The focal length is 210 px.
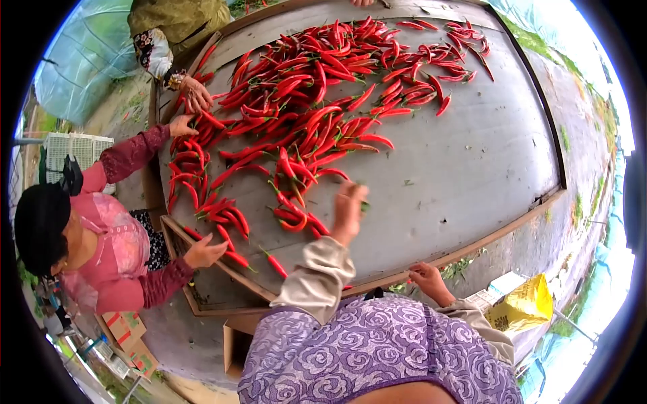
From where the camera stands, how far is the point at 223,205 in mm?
635

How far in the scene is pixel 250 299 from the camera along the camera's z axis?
64.5 cm

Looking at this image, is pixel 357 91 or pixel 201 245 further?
pixel 357 91

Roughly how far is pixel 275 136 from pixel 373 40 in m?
0.499

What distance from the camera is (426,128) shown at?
58.8 cm

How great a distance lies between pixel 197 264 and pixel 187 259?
36 millimetres

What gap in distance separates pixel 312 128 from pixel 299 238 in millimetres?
338

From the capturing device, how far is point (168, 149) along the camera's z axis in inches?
26.15

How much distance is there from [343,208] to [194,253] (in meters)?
0.463

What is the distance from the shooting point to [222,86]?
642 millimetres

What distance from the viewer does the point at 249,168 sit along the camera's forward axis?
2.056 ft

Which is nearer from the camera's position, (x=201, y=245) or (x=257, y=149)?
(x=201, y=245)

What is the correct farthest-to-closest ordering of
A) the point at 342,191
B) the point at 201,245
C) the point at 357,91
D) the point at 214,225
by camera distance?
1. the point at 214,225
2. the point at 357,91
3. the point at 201,245
4. the point at 342,191

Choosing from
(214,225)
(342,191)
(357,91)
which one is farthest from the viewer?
(214,225)

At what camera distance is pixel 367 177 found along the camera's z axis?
0.616 meters

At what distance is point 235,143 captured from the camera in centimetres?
65.0

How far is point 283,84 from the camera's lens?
1.814 feet

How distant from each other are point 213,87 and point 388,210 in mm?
805

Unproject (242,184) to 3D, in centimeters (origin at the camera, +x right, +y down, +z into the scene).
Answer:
(-26.6, -6.0, 63.5)

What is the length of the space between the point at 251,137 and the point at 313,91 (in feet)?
0.826

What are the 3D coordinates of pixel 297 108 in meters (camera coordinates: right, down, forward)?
(-0.088, -0.305, 0.611)

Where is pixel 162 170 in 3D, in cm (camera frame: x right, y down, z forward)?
(-69.2, -14.0, 67.4)

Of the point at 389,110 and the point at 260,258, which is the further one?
the point at 260,258
